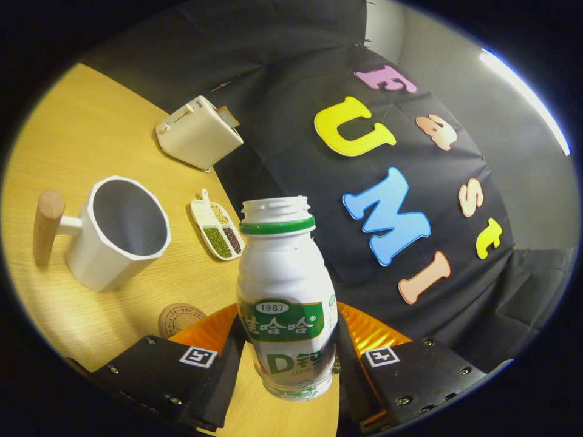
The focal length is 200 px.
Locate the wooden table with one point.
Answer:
(81, 139)

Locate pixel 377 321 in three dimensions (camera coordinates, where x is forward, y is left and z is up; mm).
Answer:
(97, -52, -71)

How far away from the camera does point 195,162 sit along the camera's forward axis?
0.48m

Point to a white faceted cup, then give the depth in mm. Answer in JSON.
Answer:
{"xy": [121, 233], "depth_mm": 136}

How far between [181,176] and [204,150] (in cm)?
9.9

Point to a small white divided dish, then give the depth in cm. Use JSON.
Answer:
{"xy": [217, 230], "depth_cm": 40.3}

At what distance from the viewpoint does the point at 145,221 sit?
13.9 cm

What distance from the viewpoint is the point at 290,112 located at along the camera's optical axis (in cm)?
71.5

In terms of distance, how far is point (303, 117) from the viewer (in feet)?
2.33

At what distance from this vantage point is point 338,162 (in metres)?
0.69

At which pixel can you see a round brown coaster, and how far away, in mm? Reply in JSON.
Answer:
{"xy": [180, 318], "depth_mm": 181}

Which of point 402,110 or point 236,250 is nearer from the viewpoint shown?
point 236,250

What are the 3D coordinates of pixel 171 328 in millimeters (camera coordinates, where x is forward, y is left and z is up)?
(159, 135, -139)

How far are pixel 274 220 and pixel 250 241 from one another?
17 mm

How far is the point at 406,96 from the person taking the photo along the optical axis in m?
0.66

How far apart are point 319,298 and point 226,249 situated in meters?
0.33

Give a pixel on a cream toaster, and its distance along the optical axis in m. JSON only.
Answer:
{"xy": [198, 133], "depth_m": 0.382}

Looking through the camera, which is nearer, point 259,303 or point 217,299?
point 259,303

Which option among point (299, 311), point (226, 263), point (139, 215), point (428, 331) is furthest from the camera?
point (428, 331)

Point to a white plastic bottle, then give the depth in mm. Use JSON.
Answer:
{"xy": [286, 291], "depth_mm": 85}

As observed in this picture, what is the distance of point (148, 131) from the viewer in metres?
0.39

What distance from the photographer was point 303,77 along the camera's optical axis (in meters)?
0.71

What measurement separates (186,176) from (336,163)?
508mm
